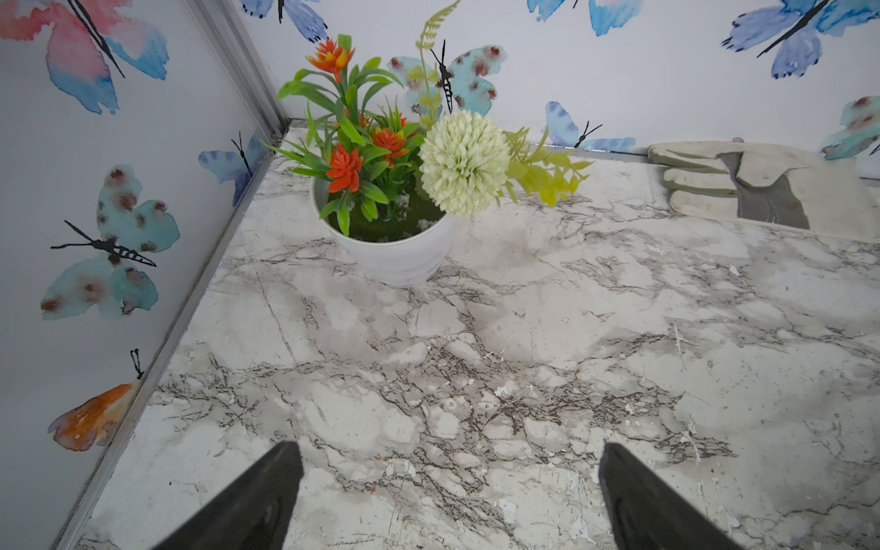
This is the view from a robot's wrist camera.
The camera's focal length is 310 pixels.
Q1. Do we move right or left to line up with the potted plant? Reply in plain English.
A1. Looks like left.

Q2. Please estimate how far the potted plant lies ahead of the gripper tips along its pointing axis. Reply in plain English.
A2. It's 7.0 inches.

Q3. vertical gripper-frame offset to the potted plant? Reply in plain English.
A3. Around 1.9 inches up, I think.

